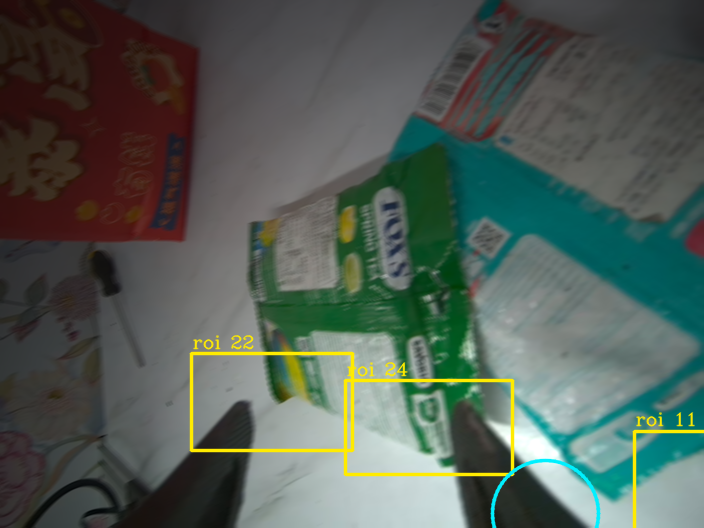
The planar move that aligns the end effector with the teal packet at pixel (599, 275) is 8.6 cm right and 3.6 cm up.
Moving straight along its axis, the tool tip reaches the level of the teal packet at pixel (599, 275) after 2.3 cm.
